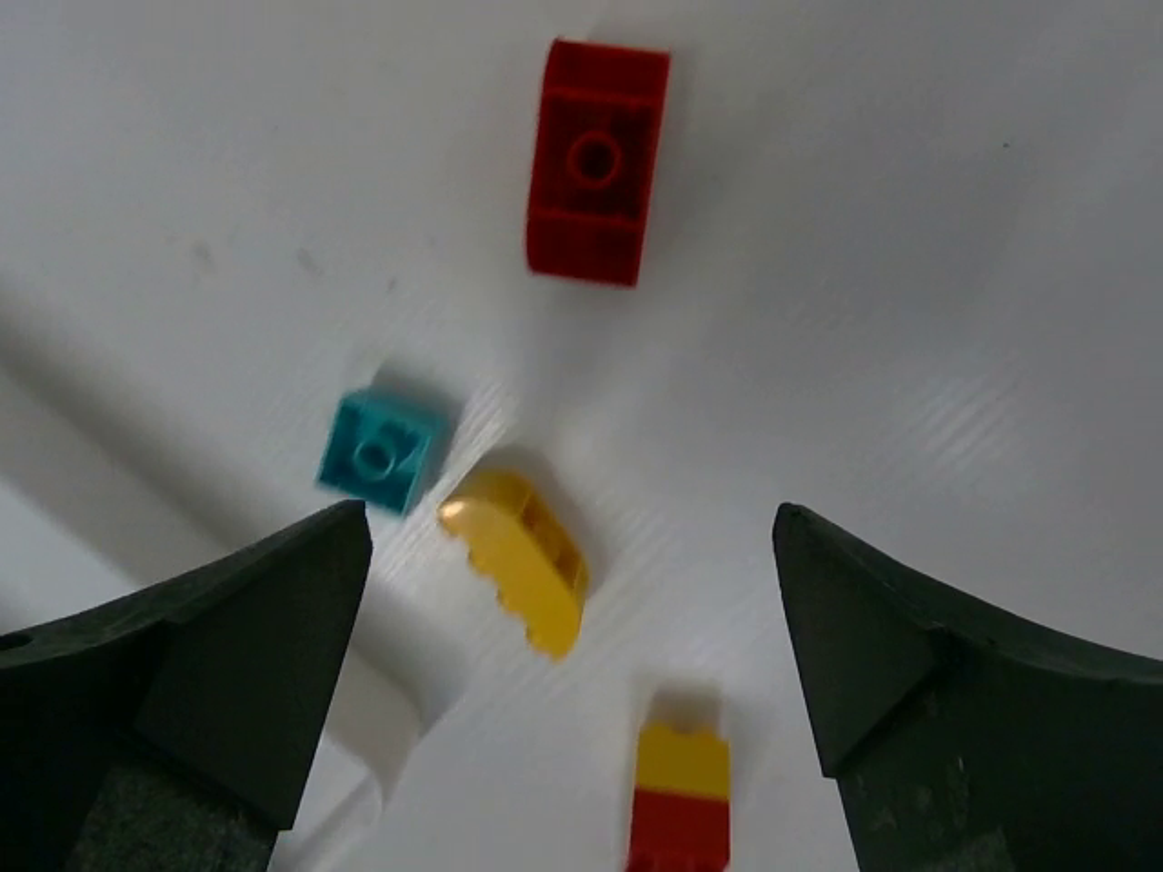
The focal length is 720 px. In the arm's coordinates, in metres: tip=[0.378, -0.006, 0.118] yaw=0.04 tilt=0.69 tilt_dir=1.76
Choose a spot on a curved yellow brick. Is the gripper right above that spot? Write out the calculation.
Curved yellow brick: pixel (518, 545)
Spot straight below the gripper: (617, 433)
Gap right in the image: about -0.027 m
Gap up in the image: about -0.030 m
Image right, in the arm's axes = (cos(yaw), sin(yaw)) = (cos(0.04), sin(0.04)) = (0.999, 0.040)
Image up, in the arm's axes = (-sin(yaw), cos(yaw)) = (-0.040, 0.999)
Move = gap right * image right + gap up * image up = -0.027 * (0.999, 0.040) + (-0.030) * (-0.040, 0.999) = (-0.026, -0.031) m
Target = tip + move = (0.378, -0.006) + (-0.026, -0.031) = (0.352, -0.037) m
Distance to move = sqrt((-0.026)^2 + (-0.031)^2) = 0.040 m
Lined up (within 0.02 m)? 0.040 >= 0.02, so no
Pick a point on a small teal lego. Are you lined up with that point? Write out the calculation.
Small teal lego: pixel (382, 458)
Spot straight below the gripper: (617, 433)
Gap right in the image: about -0.074 m
Gap up in the image: about -0.006 m
Image right, in the arm's axes = (cos(yaw), sin(yaw)) = (cos(0.04), sin(0.04)) = (0.999, 0.040)
Image up, in the arm's axes = (-sin(yaw), cos(yaw)) = (-0.040, 0.999)
Move = gap right * image right + gap up * image up = -0.074 * (0.999, 0.040) + (-0.006) * (-0.040, 0.999) = (-0.074, -0.009) m
Target = tip + move = (0.378, -0.006) + (-0.074, -0.009) = (0.304, -0.015) m
Distance to move = sqrt((-0.074)^2 + (-0.009)^2) = 0.075 m
Lined up (within 0.02 m)? 0.075 >= 0.02, so no
